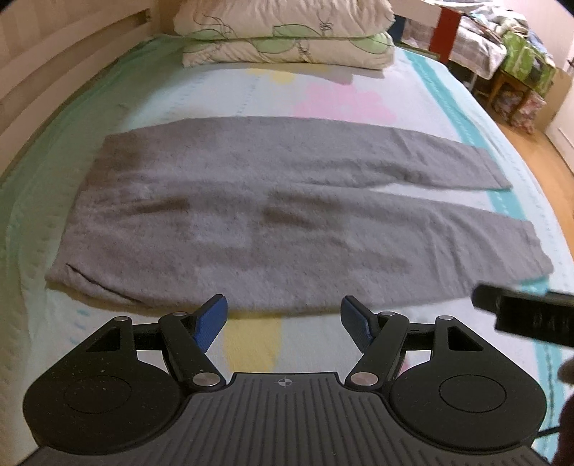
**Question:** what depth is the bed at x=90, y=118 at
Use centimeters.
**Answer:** 48.9 centimeters

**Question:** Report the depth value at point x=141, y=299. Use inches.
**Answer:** 11.0 inches

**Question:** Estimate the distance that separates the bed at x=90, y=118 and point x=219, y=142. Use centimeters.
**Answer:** 40.0 centimeters

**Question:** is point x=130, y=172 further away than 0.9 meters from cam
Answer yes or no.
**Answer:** No

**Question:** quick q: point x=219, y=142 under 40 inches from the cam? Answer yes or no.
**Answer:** Yes

